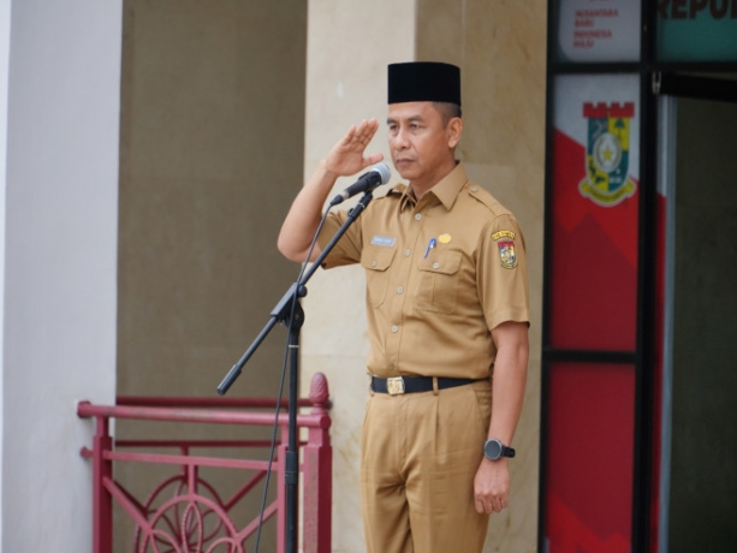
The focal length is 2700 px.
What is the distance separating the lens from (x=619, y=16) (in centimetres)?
1204

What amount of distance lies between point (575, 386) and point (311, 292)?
4.97 feet

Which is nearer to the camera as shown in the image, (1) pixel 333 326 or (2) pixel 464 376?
(2) pixel 464 376

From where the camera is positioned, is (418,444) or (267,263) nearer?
(418,444)

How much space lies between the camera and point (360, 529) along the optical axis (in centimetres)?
1083

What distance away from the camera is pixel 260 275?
16.3 metres

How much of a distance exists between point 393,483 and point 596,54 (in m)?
5.14

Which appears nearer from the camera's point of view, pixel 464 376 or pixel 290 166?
pixel 464 376

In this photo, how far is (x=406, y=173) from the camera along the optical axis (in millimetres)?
7414

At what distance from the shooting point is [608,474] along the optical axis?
1185 cm

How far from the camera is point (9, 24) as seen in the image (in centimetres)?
896

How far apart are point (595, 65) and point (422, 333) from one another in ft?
16.2

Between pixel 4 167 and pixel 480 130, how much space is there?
10.0ft

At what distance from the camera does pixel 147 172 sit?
16.0 metres

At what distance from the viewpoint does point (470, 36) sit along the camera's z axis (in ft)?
37.3

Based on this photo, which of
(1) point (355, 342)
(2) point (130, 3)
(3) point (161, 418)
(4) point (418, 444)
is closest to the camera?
(4) point (418, 444)

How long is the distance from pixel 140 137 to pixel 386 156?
5480 millimetres

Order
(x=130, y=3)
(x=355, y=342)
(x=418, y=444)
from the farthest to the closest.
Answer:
(x=130, y=3), (x=355, y=342), (x=418, y=444)

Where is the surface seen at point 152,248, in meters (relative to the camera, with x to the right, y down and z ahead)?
(-1.29, -0.17, 16.05)

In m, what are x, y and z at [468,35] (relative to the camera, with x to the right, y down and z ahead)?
(0.42, -1.01, 11.34)

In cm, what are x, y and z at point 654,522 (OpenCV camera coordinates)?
(127, 109, 1196)

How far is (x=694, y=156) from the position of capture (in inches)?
485

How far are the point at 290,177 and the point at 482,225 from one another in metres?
9.08
